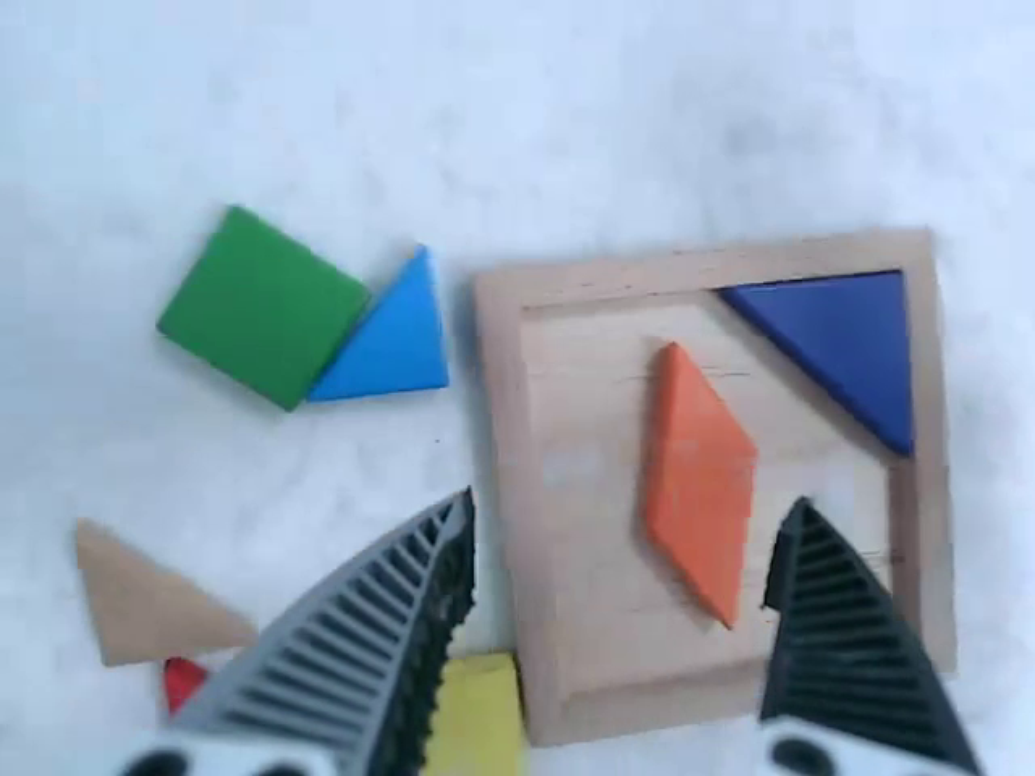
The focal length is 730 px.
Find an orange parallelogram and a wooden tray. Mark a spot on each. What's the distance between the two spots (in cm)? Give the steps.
Orange parallelogram: at (701, 480), depth ≈ 18.8 cm
Wooden tray: at (497, 404), depth ≈ 18.4 cm
Difference in the image plane ≈ 5.6 cm
Depth difference = 18.8 - 18.4 = 0.4 cm
Distance = √(difference in the image plane² + depth difference²) = √(5.6² + 0.4²) = 5.6 cm
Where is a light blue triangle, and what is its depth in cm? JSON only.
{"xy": [388, 340], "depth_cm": 17.2}
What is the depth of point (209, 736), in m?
0.078
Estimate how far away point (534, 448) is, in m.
0.187
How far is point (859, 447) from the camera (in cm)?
19.8
